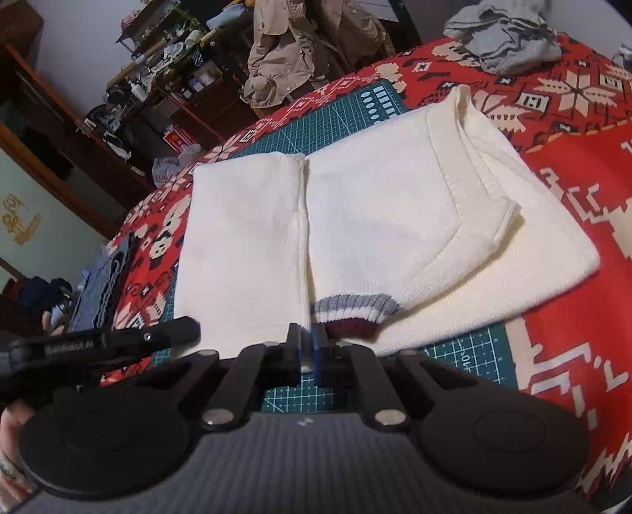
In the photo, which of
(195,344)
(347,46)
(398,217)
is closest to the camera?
(398,217)

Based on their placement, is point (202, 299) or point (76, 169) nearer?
point (202, 299)

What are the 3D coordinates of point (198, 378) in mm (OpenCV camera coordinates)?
(-29, 32, 72)

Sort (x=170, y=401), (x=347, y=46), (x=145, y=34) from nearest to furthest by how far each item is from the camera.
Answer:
(x=170, y=401), (x=347, y=46), (x=145, y=34)

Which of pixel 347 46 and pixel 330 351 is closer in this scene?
pixel 330 351

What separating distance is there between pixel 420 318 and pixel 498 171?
108 millimetres

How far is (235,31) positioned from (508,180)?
5.414 ft

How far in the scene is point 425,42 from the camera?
1090 mm

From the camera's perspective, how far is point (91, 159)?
2.184m

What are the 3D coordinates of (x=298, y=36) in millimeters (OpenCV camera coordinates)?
(-18, -728, 755)

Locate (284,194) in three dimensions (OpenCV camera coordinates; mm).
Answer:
(-16, -55, 240)

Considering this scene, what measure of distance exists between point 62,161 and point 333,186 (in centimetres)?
341.2

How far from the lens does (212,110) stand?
166.1 cm

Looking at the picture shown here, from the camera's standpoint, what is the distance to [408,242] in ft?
0.545

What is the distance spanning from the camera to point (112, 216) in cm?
285.9

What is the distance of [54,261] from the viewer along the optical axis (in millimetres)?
1329

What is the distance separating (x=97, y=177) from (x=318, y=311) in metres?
3.210

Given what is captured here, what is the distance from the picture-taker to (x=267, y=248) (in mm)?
219

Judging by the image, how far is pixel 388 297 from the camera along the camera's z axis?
0.486ft

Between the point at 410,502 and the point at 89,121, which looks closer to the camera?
the point at 410,502

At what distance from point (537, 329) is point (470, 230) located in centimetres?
6.6

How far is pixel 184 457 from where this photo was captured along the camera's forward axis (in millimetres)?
40

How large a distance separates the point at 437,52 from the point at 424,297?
1.280ft
